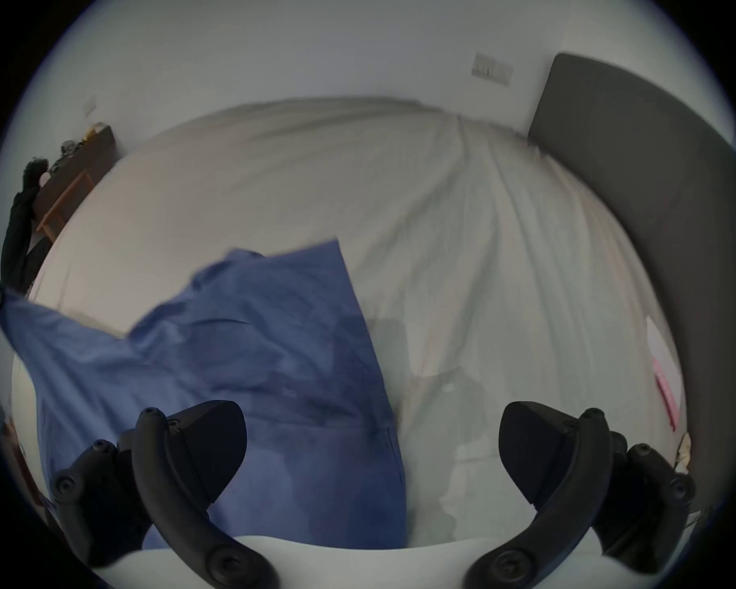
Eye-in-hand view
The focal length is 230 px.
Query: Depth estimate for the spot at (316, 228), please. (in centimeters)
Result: Around 24.4 cm
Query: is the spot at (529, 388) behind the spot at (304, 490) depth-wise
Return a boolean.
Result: True
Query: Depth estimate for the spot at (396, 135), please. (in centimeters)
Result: Around 41.7 cm
